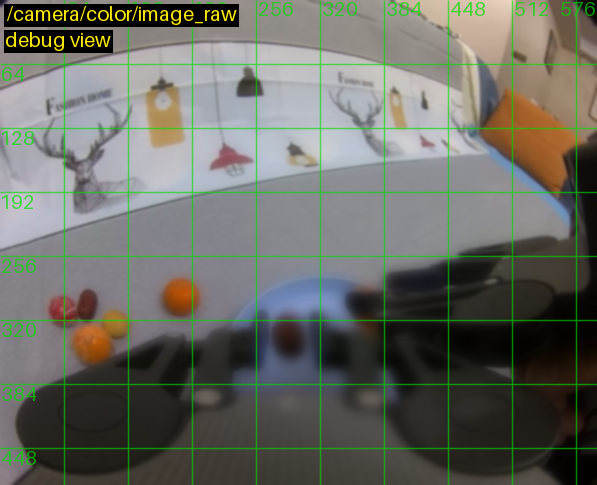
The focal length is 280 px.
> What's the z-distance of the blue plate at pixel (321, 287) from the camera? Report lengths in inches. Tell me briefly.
About 11.1 inches from the camera.
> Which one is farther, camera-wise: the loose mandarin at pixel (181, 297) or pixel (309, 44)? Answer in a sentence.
Pixel (309, 44) sits farther back.
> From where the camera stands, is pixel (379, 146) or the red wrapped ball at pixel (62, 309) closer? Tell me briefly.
The red wrapped ball at pixel (62, 309).
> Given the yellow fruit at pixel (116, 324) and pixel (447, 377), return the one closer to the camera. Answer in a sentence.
Pixel (447, 377) sits closer.
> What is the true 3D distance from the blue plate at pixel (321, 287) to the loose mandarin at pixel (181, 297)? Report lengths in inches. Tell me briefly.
Roughly 5.5 inches.
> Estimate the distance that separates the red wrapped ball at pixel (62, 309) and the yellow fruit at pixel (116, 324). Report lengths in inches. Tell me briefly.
Straight line: 2.6 inches.
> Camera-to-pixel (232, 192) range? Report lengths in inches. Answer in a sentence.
It's roughly 16.3 inches from the lens.
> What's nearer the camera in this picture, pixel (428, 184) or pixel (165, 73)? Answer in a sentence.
Pixel (165, 73) is closer to the camera.
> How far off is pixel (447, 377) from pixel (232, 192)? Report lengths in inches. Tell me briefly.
Estimated: 15.5 inches.
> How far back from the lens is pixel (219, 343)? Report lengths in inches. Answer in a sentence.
That's 3.6 inches.
